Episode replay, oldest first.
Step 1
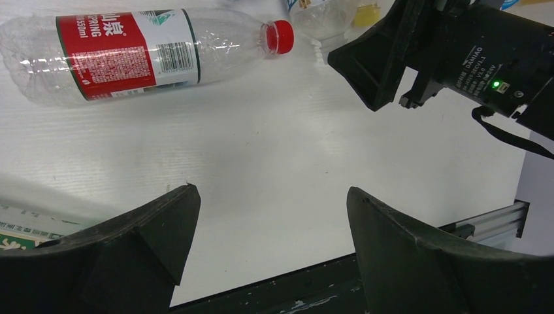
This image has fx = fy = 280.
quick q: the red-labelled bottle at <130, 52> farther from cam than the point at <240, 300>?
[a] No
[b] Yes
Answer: a
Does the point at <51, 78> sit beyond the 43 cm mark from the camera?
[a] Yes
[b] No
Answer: b
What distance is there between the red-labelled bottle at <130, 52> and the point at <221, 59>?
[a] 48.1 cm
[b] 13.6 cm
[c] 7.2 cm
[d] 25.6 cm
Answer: c
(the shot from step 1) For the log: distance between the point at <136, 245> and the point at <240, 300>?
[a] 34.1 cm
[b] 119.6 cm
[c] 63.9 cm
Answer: a
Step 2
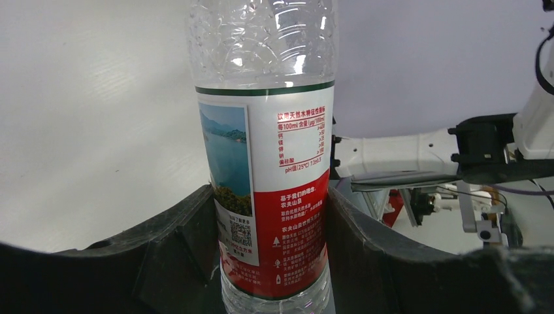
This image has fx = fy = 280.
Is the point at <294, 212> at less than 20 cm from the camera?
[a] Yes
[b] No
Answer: a
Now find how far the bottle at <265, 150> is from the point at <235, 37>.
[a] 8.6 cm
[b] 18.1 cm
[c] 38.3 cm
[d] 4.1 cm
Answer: d
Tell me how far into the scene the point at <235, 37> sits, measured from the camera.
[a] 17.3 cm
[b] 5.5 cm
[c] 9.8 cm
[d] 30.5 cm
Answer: c
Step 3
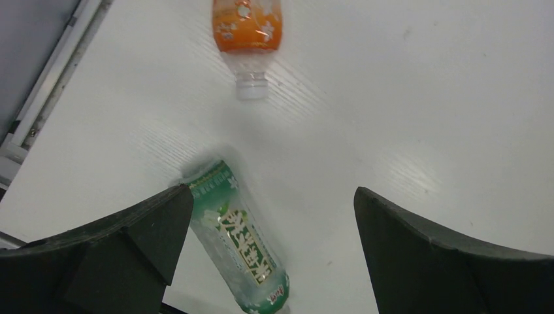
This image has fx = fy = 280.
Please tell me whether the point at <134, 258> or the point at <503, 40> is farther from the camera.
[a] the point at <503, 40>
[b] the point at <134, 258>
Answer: a
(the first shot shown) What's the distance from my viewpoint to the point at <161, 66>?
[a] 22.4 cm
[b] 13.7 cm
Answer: a
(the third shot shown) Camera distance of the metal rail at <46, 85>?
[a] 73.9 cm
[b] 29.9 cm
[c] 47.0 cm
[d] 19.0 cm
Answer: b
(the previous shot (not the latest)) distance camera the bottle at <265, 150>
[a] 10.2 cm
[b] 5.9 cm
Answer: a
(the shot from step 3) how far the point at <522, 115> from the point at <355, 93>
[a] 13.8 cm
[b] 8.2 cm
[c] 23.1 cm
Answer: c
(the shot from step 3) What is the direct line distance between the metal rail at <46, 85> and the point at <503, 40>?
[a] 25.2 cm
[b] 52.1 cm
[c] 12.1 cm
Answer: b
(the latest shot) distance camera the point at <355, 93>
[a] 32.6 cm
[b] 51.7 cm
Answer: a
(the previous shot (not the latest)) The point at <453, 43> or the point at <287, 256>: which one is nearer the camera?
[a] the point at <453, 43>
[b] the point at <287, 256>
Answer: b
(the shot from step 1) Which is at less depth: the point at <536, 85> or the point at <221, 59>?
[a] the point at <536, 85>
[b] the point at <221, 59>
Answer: a
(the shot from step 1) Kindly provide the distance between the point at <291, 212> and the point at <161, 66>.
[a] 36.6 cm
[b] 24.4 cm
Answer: b
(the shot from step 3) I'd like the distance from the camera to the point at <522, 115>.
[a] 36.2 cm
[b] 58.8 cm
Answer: a
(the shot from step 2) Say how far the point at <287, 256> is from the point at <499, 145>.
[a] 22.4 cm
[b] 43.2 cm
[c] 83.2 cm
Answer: b
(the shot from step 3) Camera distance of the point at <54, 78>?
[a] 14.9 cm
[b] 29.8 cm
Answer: b
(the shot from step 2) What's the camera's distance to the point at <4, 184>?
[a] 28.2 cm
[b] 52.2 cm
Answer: a
